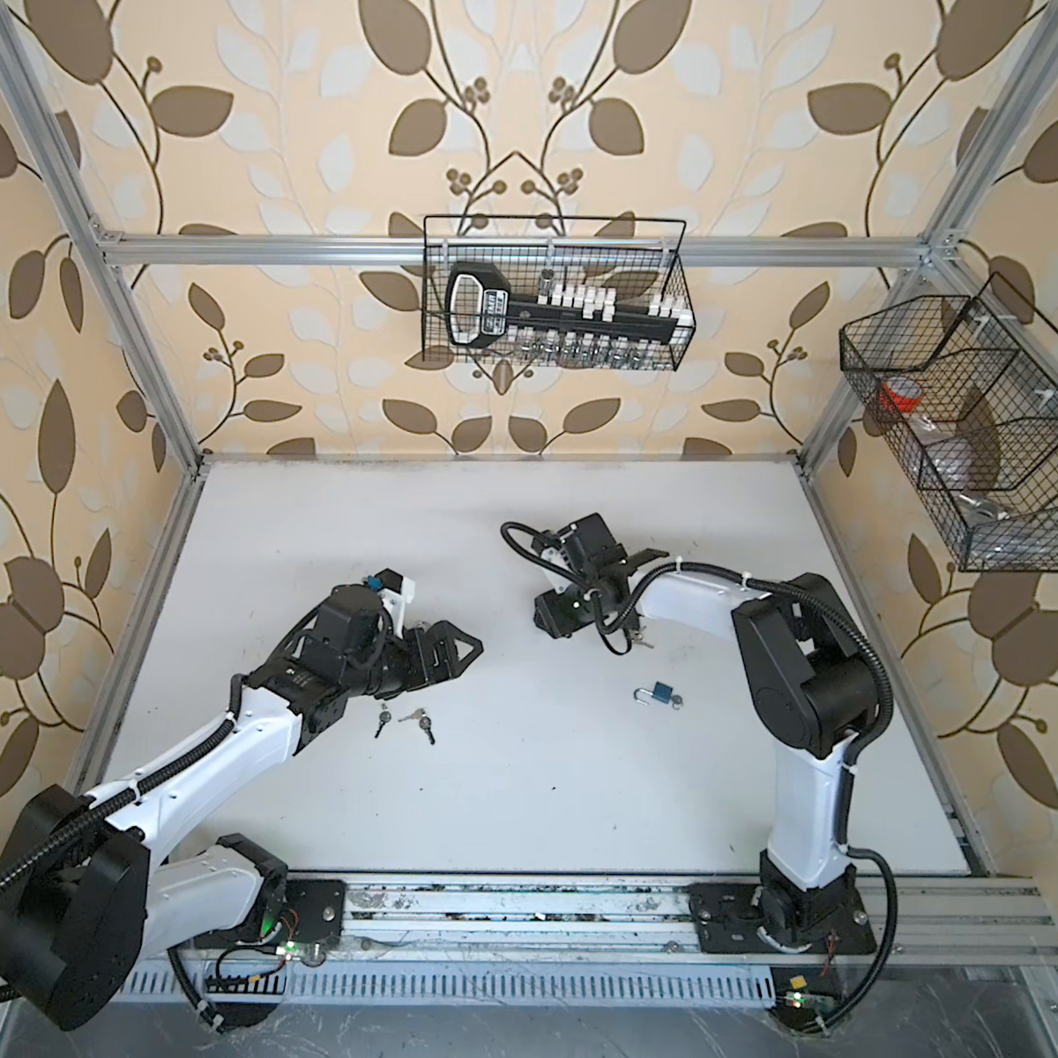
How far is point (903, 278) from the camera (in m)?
0.97
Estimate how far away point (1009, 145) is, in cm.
81.0
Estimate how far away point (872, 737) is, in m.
0.52
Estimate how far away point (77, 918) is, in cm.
40.7
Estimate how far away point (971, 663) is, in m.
0.88
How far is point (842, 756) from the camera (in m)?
0.56
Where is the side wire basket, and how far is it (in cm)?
(1024, 461), 74.3 cm
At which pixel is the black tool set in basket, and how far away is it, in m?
(481, 308), 0.860 m
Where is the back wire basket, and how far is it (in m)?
(548, 293), 0.834 m
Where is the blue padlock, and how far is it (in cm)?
(658, 694), 92.7 cm
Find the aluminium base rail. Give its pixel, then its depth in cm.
(412, 938), 74.3 cm
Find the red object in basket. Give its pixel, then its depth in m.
(901, 393), 0.900 m
